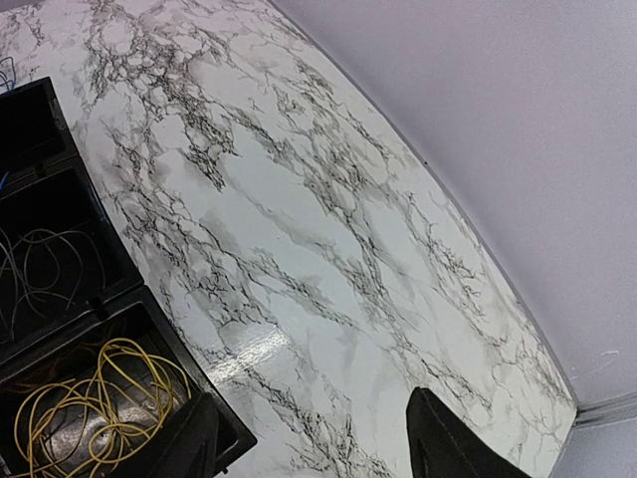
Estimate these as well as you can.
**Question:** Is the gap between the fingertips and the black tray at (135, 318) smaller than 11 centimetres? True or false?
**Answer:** false

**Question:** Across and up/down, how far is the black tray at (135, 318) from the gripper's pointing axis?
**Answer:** 11.2 centimetres to the left and 4.5 centimetres down

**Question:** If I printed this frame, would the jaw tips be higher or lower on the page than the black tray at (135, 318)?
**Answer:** lower

